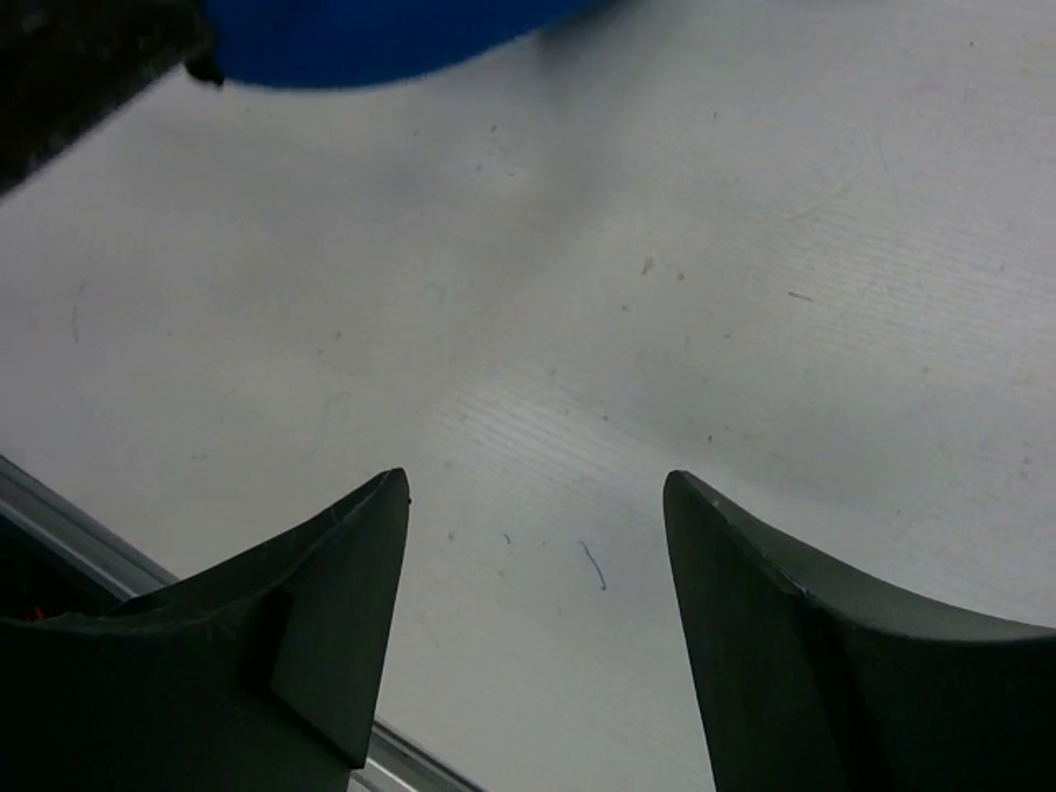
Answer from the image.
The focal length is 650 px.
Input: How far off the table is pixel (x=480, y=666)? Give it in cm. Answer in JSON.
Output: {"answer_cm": 0.0}
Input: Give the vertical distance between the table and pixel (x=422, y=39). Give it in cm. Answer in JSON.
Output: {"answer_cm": 10.5}
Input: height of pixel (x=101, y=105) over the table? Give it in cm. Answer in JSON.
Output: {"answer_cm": 16.1}
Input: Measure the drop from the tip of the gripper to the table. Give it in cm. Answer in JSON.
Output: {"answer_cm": 13.8}
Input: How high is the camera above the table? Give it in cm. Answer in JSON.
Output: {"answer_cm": 27.3}
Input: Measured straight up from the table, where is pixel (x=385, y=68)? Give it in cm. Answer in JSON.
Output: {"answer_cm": 10.7}
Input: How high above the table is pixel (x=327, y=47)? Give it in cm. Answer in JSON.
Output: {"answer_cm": 12.2}
